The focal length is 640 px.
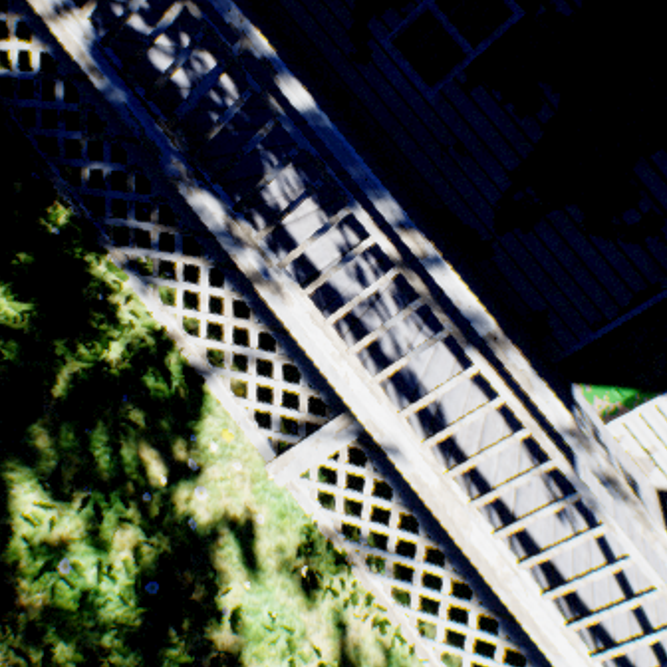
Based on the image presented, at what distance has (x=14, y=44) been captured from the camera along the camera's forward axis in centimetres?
458

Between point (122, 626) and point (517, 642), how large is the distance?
2856 mm

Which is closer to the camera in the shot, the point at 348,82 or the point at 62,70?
the point at 62,70

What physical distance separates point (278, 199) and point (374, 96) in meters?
3.99

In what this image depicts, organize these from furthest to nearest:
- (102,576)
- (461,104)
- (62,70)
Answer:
1. (461,104)
2. (62,70)
3. (102,576)

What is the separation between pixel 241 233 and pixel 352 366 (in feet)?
4.03

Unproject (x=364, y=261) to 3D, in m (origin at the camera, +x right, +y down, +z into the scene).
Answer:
(0.29, -0.74, 6.10)

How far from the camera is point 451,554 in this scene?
4.86 m

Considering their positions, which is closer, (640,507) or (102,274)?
(640,507)

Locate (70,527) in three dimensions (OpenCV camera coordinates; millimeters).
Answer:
(-1446, 1027, 3603)

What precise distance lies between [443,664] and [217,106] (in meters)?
4.95

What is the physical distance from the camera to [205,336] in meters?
4.93

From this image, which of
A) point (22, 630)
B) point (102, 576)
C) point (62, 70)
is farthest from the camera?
point (62, 70)

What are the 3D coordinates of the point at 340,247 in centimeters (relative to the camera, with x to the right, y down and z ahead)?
(6, -84, 586)

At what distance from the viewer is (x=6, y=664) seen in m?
3.05

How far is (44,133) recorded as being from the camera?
15.6 ft

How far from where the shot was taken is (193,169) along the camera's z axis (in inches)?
175

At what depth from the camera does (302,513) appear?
5.10 metres

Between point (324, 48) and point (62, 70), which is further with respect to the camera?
point (324, 48)

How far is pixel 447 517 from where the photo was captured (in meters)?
4.52

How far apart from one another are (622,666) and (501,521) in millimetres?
1451

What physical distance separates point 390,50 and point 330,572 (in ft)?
21.6

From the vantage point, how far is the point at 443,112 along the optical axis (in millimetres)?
8390
